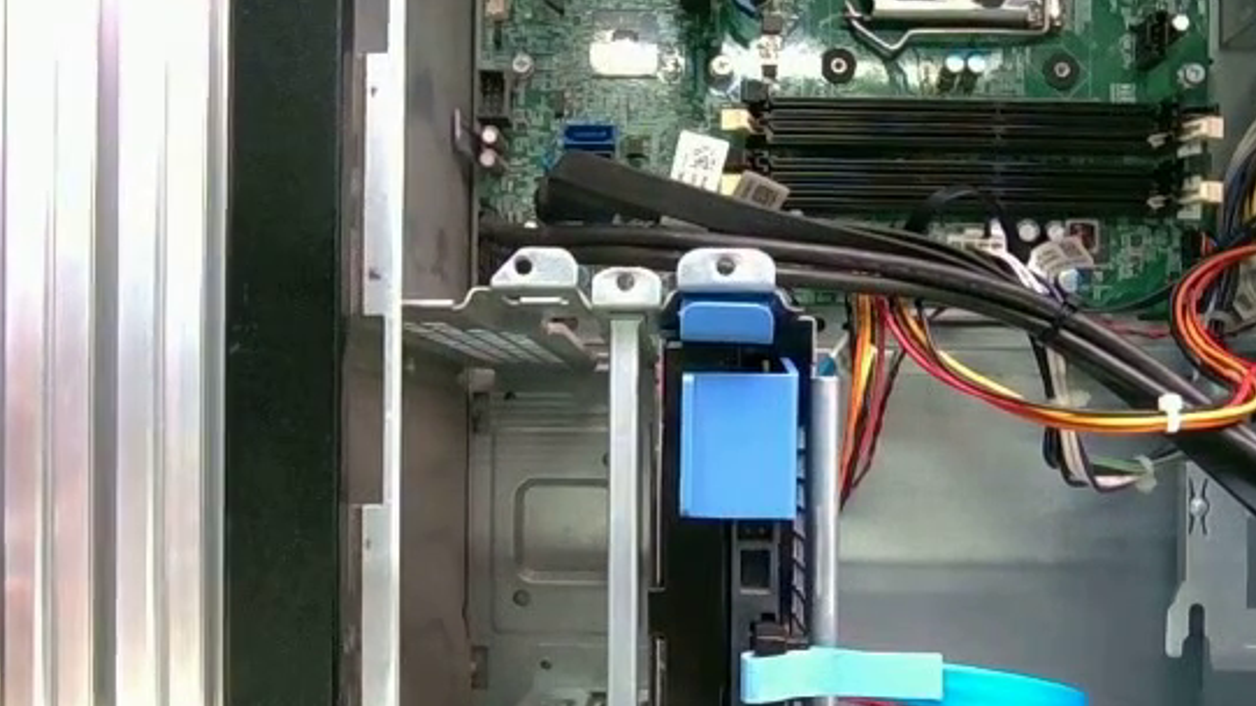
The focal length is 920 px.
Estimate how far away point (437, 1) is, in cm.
25.5
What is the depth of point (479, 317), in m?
0.184
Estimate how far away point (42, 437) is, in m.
0.322
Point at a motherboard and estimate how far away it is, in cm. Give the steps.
Pixel: (857, 47)
Opposite edges: (479, 89), (1206, 89)
Apparent size = 1206 - 479 = 727 px
Actual size ≈ 24.2 cm
Depth = focal length × actual size / apparent size = 920 × 24.2 / 727 = 30.6 cm
